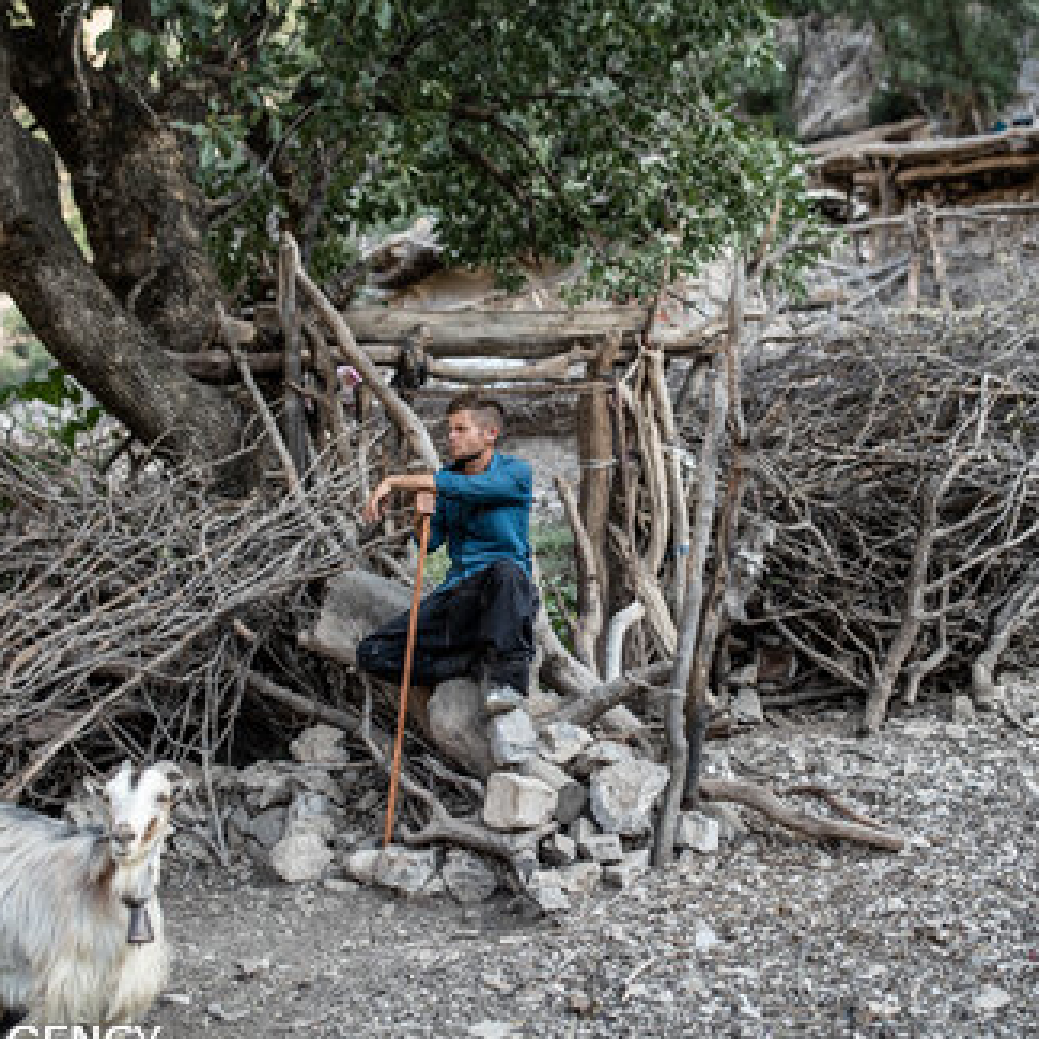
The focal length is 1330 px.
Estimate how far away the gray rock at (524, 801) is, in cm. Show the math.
Edges: (482, 802), (558, 802)
Physical span: about 24.5 cm
Span in pixels = 558 - 482 = 76 px
Depth = focal length * physical span / span in pixels = 1330 * 24.5 / 76 = 428.8 cm
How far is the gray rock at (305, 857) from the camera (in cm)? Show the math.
Edges: (268, 856), (334, 856)
Physical span: about 22.4 cm
Span in pixels = 334 - 268 = 66 px
Depth = focal length * physical span / span in pixels = 1330 * 22.4 / 66 = 451.4 cm
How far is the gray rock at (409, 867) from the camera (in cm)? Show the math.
Edges: (374, 871), (438, 871)
Physical span: about 21.0 cm
Span in pixels = 438 - 374 = 64 px
Depth = focal length * physical span / span in pixels = 1330 * 21.0 / 64 = 436.4 cm
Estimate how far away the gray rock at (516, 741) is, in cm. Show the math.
Edges: (516, 708), (516, 766)
Physical span: about 19.9 cm
Span in pixels = 766 - 708 = 58 px
Depth = focal length * physical span / span in pixels = 1330 * 19.9 / 58 = 456.3 cm
